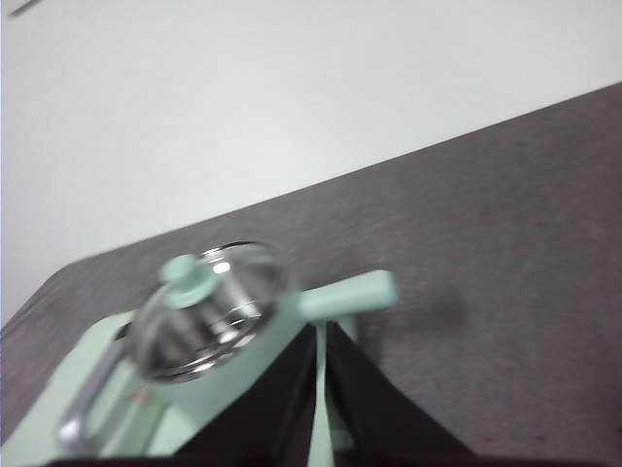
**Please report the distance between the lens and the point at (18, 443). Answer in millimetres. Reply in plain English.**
The picture puts the point at (18, 443) at a depth of 430 mm.

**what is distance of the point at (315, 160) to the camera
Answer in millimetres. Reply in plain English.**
From where the picture was taken, the point at (315, 160) is about 829 mm away.

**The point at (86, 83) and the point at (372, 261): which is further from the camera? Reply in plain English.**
In this photo, of the point at (86, 83) and the point at (372, 261), the more distant one is the point at (86, 83).

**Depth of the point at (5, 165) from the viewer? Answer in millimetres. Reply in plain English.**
The range from the camera to the point at (5, 165) is 937 mm.

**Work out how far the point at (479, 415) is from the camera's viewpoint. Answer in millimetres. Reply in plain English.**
The camera is separated from the point at (479, 415) by 356 mm.

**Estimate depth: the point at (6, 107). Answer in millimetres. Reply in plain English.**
The z-distance from the camera to the point at (6, 107) is 862 mm.

